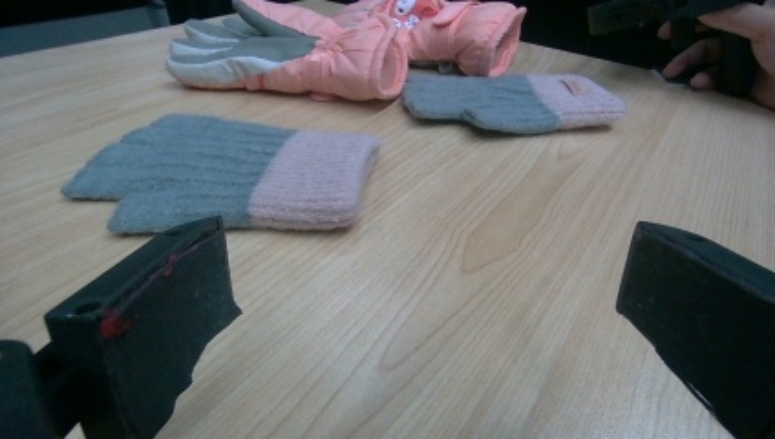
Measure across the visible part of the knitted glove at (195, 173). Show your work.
Real span ≈ 15.7 cm
Opposite edges: (75, 176), (369, 170)
Span in pixels = √((369 − 75)² + (176 − 170)²) = 294 px
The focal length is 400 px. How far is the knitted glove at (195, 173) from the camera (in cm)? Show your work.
Depth = focal length × real span ÷ span in pixels = 400 × 15.7 ÷ 294 = 21.4 cm
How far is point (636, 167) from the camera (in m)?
0.25
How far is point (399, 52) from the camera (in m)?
0.30
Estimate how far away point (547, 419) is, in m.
0.13
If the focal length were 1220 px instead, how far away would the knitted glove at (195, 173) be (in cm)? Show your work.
Depth = focal length × real span ÷ span in pixels = 1220 × 15.7 ÷ 294 = 65.1 cm
